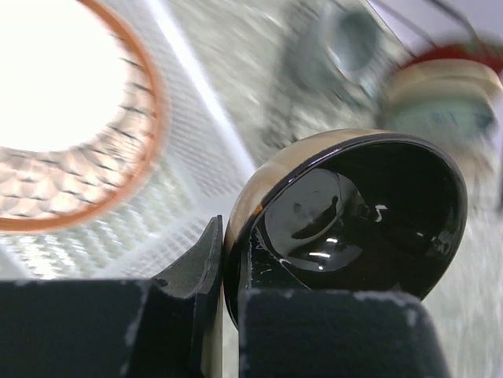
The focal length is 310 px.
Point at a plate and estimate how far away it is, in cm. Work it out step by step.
Location: (53, 189)
Edge pixels: (37, 231), (139, 40)
Size in pixels = sqrt((139 - 37)^2 + (231 - 40)^2) = 217 px
True size ≈ 18.3 cm
Distance from the camera = focal length * true size / size in pixels = 310 * 18.3 / 217 = 26.1 cm
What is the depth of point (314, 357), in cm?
3.0
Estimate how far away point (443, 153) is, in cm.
12.5
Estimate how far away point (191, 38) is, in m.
0.38
